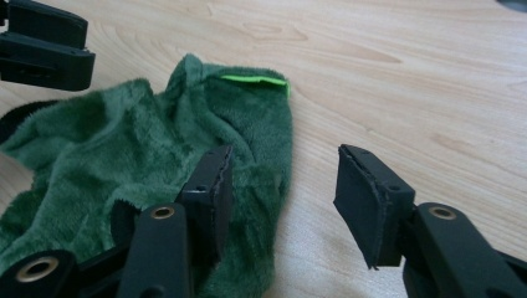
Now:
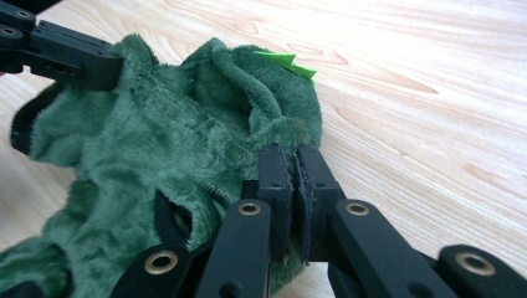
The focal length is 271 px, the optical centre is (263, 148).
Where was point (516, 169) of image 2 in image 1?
[483, 134]
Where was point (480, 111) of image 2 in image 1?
[444, 77]
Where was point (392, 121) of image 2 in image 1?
[355, 95]
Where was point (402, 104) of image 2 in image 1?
[365, 77]
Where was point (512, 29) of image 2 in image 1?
out of view
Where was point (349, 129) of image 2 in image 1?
[312, 108]
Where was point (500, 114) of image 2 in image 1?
[464, 79]
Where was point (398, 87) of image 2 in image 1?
[360, 60]
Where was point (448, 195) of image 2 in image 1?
[416, 168]
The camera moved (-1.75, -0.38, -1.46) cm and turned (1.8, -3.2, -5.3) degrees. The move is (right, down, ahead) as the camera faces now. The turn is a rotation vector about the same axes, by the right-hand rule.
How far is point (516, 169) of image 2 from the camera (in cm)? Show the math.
Match in image 1: (483, 134)
Lens distortion: small
Corrected for the turn = (483, 134) rotated by (-1.8, 3.2, 5.3) degrees = (509, 164)
Shift in x = 509 - 516 = -7 px, too small to triangulate
Estimated depth ≈ 15.9 cm
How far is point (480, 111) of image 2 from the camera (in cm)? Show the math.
Match in image 1: (444, 77)
Lens distortion: small
Corrected for the turn = (444, 77) rotated by (-1.8, 3.2, 5.3) degrees = (471, 102)
Shift in x = 471 - 480 = -9 px, too small to triangulate
Estimated depth ≈ 18.4 cm
